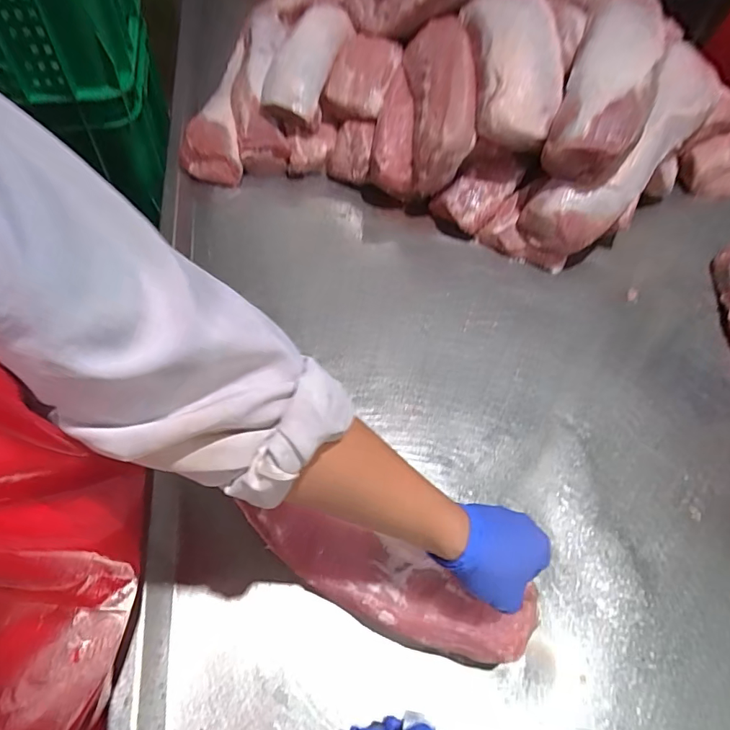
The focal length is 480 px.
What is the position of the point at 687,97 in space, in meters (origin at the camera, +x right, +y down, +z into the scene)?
(0.489, -0.402, 0.850)

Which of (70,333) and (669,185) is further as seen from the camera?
(669,185)

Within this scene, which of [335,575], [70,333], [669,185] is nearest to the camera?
[70,333]

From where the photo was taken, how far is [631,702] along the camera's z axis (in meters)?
0.466

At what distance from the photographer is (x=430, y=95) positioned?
33.43 inches

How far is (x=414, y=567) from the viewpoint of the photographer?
1.535ft

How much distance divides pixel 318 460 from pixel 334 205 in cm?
70.0

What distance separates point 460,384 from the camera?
68.6 cm

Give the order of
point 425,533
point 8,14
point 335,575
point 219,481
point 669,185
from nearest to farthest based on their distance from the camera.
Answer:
point 219,481 < point 425,533 < point 335,575 < point 8,14 < point 669,185

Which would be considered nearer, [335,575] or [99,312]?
[99,312]

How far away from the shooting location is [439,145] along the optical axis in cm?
80.8

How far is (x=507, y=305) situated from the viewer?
0.793 m

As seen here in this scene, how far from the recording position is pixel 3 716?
21.1cm

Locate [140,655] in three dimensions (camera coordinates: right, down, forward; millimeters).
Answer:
(-224, 290, 427)

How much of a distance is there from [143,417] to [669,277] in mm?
879

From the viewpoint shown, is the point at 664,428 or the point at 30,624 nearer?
the point at 30,624

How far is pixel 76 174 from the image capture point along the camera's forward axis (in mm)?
249

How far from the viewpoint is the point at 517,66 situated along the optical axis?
2.654 feet

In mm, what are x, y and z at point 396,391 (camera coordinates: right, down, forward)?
(41, 41, 675)

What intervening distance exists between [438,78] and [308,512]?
2.362ft

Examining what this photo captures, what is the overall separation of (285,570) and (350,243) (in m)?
0.580

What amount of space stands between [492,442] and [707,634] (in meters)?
0.297

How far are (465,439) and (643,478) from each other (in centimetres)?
22.0
